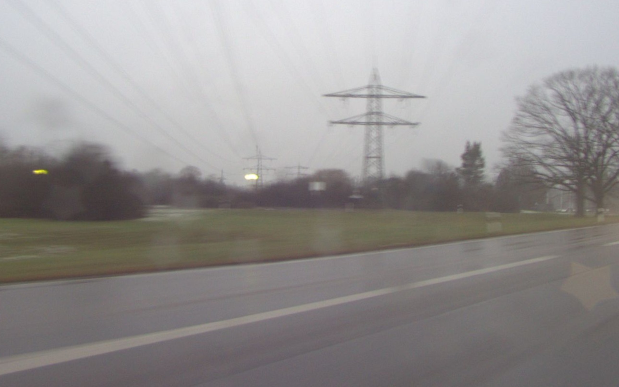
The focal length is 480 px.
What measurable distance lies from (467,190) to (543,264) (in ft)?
232

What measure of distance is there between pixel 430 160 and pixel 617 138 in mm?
40866

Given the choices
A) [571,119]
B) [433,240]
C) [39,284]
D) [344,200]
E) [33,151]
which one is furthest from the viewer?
[344,200]

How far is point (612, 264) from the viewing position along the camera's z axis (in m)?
11.8

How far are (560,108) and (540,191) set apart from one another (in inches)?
340

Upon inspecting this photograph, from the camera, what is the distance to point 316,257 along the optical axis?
1306 centimetres

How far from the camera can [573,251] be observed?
1478cm

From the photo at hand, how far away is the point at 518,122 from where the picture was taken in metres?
53.3

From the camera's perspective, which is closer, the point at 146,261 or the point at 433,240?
the point at 146,261

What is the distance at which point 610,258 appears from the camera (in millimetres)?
13446

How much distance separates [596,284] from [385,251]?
632 centimetres

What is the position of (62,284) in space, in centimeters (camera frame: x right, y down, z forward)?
(-463, 163, 854)

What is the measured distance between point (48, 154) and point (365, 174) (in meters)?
46.2

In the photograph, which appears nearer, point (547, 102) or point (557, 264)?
point (557, 264)

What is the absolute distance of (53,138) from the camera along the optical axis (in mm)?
37952

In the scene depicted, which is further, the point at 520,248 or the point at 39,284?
the point at 520,248

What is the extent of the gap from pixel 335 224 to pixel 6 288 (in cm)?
3152

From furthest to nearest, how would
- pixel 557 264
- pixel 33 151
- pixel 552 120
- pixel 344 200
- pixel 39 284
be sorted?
pixel 344 200, pixel 552 120, pixel 33 151, pixel 557 264, pixel 39 284

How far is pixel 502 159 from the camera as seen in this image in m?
57.8

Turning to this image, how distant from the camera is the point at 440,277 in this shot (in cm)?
976

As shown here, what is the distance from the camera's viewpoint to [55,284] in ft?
28.0

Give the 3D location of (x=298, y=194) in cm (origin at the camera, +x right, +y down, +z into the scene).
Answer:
(-171, 14, 6839)

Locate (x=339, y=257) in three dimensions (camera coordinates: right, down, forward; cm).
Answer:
(81, 171, 1341)
